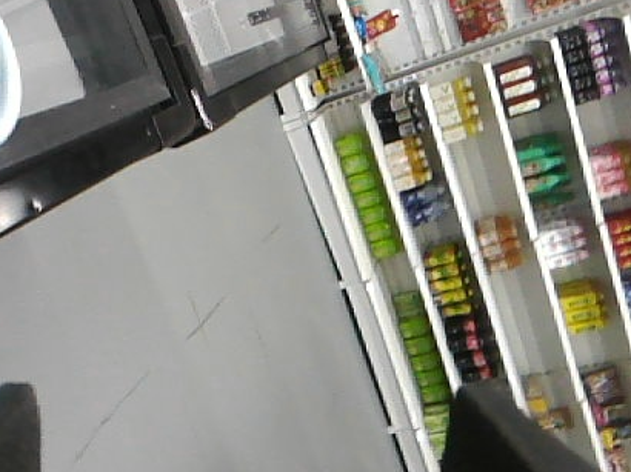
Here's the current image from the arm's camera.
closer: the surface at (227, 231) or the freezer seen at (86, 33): the freezer seen at (86, 33)
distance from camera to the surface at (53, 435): 173 cm
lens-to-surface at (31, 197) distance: 59 cm
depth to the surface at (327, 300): 383 cm
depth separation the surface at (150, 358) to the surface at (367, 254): 195 cm
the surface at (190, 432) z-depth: 230 cm
